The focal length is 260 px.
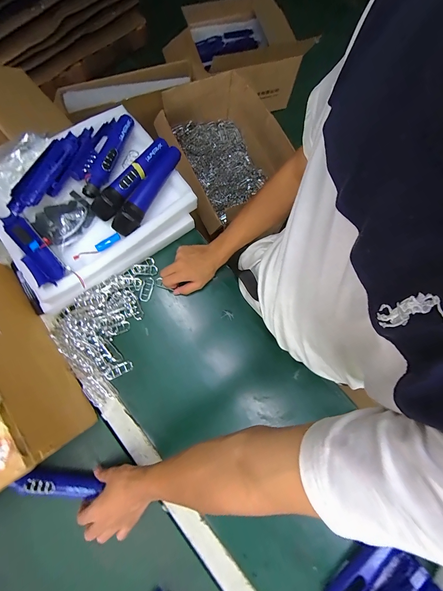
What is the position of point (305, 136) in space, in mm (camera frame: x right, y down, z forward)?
(125, -241, 372)

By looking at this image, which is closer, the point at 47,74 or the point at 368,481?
the point at 368,481

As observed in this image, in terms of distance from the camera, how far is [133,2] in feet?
4.55

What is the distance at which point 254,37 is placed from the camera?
136.2cm

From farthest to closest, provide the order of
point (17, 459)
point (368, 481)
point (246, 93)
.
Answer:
point (246, 93), point (17, 459), point (368, 481)

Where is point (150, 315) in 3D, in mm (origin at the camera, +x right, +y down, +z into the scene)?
(-154, 39, 547)

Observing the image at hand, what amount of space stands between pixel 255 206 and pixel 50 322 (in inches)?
19.01

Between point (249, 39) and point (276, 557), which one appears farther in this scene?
point (249, 39)

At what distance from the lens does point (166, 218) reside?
50.0 cm

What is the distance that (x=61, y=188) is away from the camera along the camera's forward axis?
493mm

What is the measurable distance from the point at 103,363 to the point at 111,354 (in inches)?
0.94

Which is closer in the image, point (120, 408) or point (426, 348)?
point (426, 348)

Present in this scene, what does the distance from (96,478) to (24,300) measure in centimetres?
37.0

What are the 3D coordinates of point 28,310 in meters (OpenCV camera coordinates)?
(-0.399, 0.027, 0.519)

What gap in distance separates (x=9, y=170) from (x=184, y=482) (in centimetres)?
62.9

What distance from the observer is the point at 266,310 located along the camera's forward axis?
43.2 centimetres

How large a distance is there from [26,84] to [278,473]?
1339 mm

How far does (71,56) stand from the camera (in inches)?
55.99

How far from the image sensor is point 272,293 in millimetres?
402

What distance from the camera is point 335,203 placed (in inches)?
9.11

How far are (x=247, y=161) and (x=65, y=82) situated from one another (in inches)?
59.34

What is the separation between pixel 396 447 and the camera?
16.2 cm

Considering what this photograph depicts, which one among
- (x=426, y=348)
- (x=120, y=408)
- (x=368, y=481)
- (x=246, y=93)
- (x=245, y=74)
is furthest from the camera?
(x=245, y=74)
